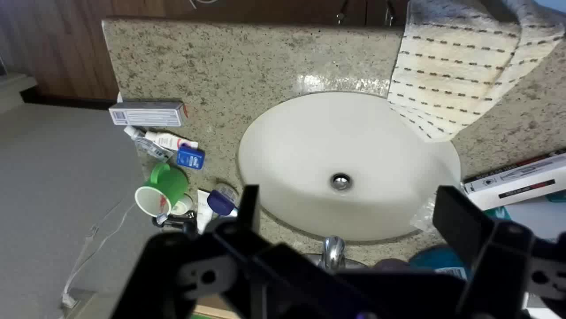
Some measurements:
Kindly provide the distance between the cream cloth towel located at <460, 84> and the surface at <310, 246>. Measure in cm.
I'd say 44.9 cm.
What is the true 3D distance from the oval white sink located at <301, 146> to the surface at <129, 185>, in cm?
Estimated: 91.6 cm.
From the camera's viewpoint, is the oval white sink located at <301, 146> closer in than the cream cloth towel located at <460, 84>? Reply YES or NO.
NO
Checking: how far is the surface at <443, 117> from my camera right now, in cm?
It's 49.2 cm away.
